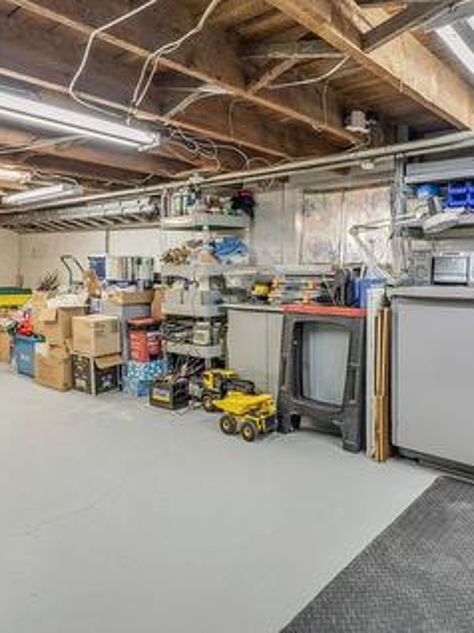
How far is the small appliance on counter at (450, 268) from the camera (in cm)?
322.9
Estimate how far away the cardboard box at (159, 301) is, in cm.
550.0
